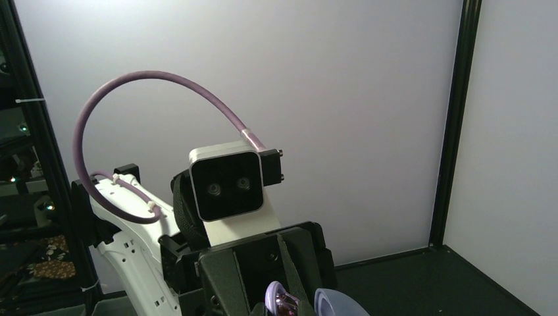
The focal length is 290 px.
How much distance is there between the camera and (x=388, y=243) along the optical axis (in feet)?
2.959

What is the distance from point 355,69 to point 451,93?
30.1 centimetres

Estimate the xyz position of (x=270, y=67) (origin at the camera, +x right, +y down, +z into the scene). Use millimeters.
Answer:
(-11, -209, 650)

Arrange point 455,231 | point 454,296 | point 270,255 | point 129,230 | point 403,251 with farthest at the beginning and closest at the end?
point 403,251 > point 455,231 > point 454,296 > point 129,230 > point 270,255

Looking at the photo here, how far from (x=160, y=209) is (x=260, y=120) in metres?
0.384

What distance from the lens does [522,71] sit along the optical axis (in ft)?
2.027

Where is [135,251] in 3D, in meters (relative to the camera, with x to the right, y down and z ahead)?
(-0.223, 0.147, 0.448)

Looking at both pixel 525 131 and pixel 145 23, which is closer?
pixel 145 23

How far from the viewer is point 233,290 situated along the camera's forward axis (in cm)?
14.9

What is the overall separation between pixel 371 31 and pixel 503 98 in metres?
0.349

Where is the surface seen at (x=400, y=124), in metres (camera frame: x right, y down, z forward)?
(0.340, -0.095, 0.775)

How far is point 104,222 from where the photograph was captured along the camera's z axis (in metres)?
0.429

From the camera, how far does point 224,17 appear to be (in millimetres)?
595

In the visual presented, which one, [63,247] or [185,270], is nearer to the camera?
[185,270]

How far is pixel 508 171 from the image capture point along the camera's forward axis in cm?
67.7

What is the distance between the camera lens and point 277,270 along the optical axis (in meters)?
0.175

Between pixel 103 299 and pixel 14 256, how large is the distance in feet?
1.545

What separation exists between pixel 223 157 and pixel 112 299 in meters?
0.777

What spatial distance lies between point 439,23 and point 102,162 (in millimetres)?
874

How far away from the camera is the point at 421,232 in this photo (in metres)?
0.919

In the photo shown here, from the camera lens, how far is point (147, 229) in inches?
12.93

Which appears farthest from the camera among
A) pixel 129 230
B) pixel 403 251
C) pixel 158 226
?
pixel 403 251

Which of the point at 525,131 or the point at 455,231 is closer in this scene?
the point at 525,131
